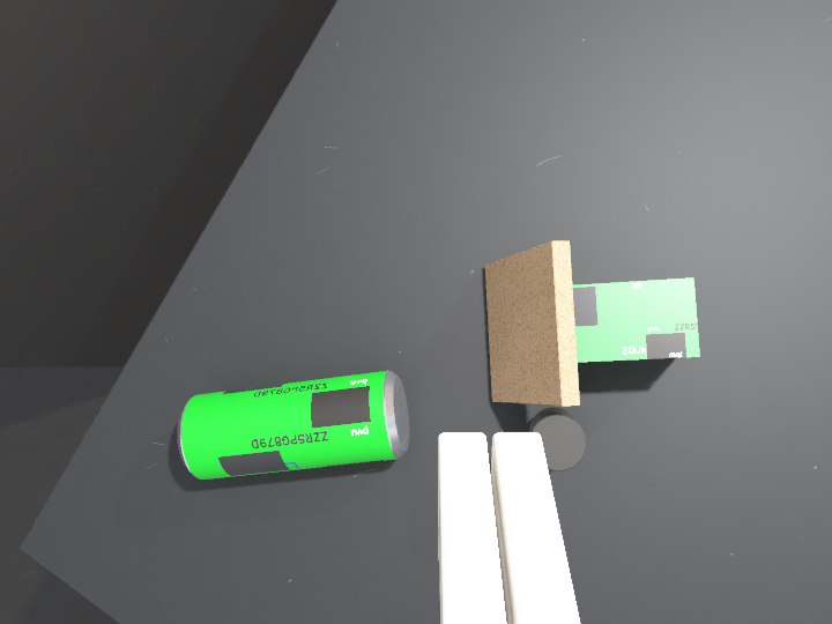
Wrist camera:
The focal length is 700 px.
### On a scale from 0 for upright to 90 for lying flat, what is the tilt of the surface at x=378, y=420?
around 88 degrees

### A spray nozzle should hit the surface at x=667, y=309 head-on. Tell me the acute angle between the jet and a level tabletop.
around 90 degrees

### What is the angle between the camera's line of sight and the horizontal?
around 80 degrees

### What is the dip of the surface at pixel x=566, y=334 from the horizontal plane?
around 29 degrees

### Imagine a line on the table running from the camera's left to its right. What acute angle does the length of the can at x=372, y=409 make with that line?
around 7 degrees

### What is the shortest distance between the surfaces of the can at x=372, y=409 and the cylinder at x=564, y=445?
around 7 centimetres

